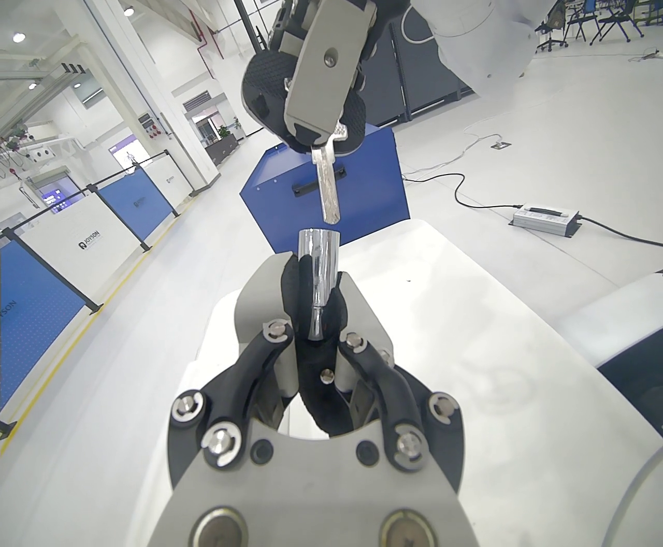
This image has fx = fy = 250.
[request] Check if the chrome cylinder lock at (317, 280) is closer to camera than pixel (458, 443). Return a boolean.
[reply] False
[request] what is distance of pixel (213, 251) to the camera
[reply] 9.1 feet
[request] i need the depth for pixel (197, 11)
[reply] 17.4 feet
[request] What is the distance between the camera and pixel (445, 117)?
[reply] 10.6 feet
